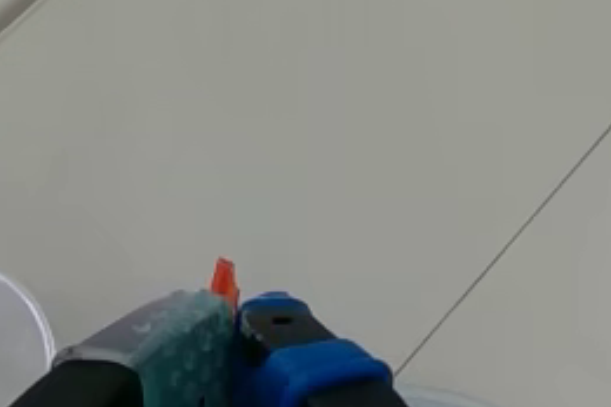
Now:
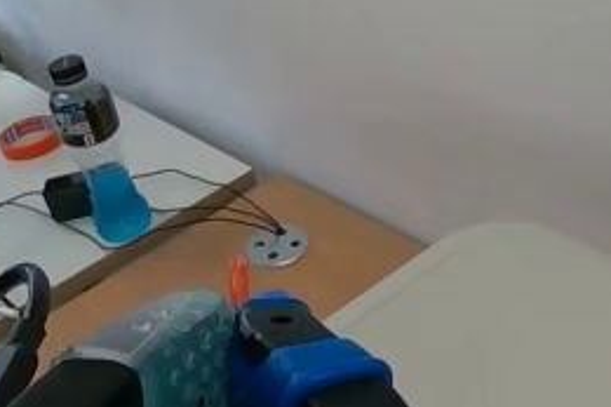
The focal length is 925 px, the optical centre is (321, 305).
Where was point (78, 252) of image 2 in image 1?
out of view
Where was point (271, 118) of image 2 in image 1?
out of view
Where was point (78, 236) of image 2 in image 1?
out of view
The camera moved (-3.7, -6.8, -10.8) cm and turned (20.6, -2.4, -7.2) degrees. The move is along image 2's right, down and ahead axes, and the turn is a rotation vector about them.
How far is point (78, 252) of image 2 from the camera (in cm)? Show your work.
Match in image 1: out of view, so can't triangulate
Estimated depth ≈ 109.8 cm
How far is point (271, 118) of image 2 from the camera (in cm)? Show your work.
Match in image 1: out of view, so can't triangulate
Estimated depth ≈ 112.2 cm
